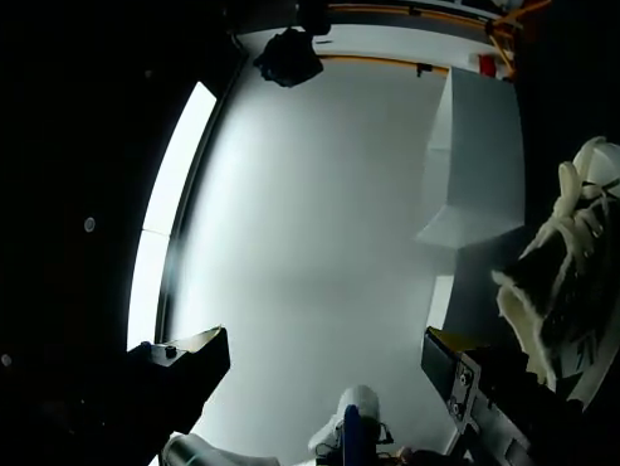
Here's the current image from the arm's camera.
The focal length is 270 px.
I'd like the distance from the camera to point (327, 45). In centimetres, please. 187 centimeters
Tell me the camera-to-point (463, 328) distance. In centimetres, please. 50 centimeters
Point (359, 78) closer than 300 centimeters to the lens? Yes
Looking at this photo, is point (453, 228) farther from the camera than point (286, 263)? No
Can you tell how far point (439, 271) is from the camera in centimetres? 148 centimeters
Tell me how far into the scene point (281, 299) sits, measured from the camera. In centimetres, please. 168 centimeters
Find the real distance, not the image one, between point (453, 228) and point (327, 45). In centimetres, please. 213 centimeters
